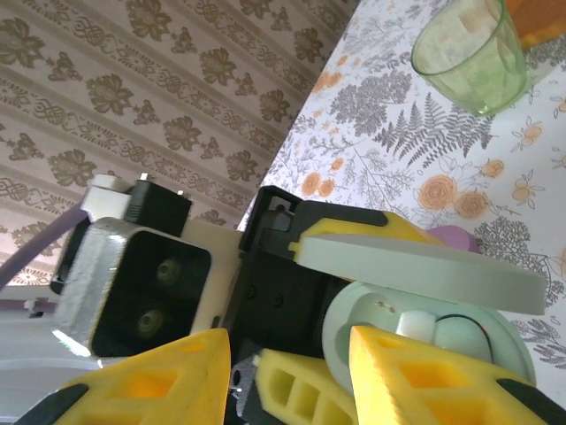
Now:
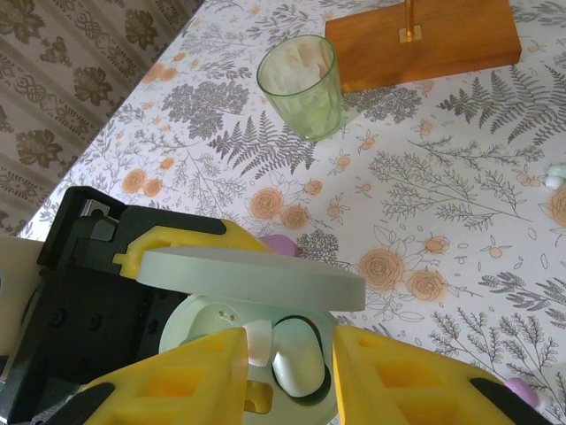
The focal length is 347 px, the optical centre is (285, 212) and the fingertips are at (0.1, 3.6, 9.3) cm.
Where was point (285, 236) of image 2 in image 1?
[458, 227]
